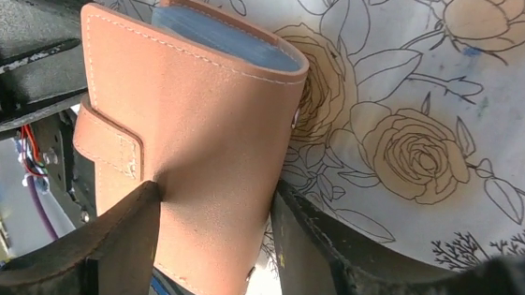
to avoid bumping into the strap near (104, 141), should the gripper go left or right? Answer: right
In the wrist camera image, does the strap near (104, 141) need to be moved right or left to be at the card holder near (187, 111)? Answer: right
